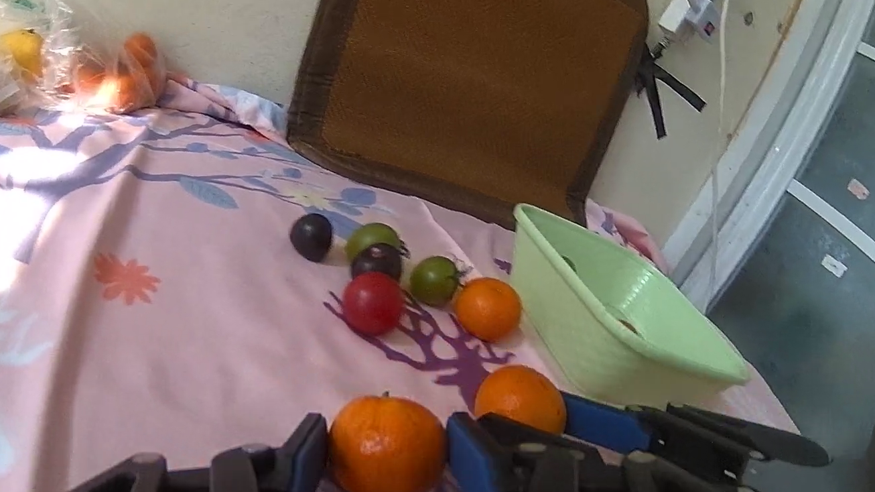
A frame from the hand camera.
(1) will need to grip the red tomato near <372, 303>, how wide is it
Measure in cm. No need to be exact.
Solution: 3 cm
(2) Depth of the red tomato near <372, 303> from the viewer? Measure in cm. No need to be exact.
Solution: 22 cm
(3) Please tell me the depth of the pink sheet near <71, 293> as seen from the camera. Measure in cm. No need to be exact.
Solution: 16 cm
